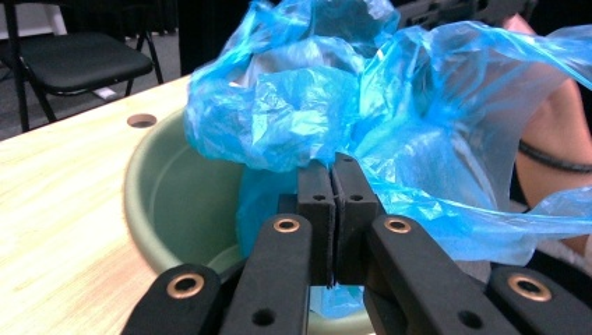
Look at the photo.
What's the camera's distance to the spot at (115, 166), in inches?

17.6 in

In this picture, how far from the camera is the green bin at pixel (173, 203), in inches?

9.0 in

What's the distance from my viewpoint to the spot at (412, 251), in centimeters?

6.3 cm

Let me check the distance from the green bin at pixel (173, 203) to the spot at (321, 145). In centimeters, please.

16.4 cm

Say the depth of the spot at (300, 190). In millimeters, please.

87 mm

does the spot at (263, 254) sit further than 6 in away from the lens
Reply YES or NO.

NO

